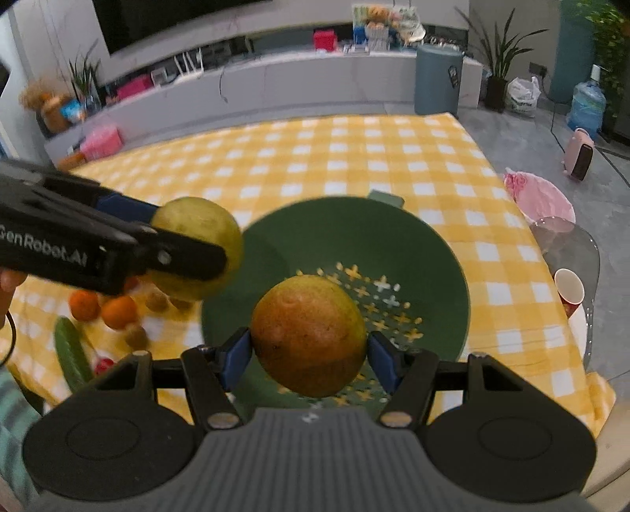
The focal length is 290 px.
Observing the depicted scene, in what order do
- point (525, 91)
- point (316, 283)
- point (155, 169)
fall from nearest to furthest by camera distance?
point (316, 283) < point (155, 169) < point (525, 91)

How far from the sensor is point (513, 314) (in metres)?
0.258

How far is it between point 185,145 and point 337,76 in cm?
123.7

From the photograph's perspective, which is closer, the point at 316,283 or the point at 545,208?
the point at 316,283

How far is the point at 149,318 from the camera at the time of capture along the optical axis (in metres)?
0.312

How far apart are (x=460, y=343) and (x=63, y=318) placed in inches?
17.61

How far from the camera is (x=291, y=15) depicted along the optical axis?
131.1 cm

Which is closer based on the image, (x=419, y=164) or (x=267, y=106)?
(x=419, y=164)

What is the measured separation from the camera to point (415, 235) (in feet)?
0.813

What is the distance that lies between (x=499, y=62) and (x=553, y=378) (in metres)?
1.905

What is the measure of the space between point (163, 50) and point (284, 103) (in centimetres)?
101.5

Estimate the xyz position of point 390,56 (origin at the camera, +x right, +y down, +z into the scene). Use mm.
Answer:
(435, -1136, 1287)

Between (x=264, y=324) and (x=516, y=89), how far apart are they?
2.107 metres

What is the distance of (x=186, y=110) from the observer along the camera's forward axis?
5.258ft

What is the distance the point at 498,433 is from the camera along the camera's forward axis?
1.73 inches

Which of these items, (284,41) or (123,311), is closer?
(123,311)

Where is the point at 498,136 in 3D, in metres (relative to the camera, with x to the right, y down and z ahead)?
(1.013, -0.688, 1.252)

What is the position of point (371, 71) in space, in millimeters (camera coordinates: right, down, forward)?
(336, -1080, 1375)

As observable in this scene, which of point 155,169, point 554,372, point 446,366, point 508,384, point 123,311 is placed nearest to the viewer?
point 508,384

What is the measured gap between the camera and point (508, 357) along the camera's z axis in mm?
232

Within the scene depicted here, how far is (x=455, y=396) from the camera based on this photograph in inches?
8.71

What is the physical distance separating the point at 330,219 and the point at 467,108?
1.758 m

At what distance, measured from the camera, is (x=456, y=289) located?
8.24 inches
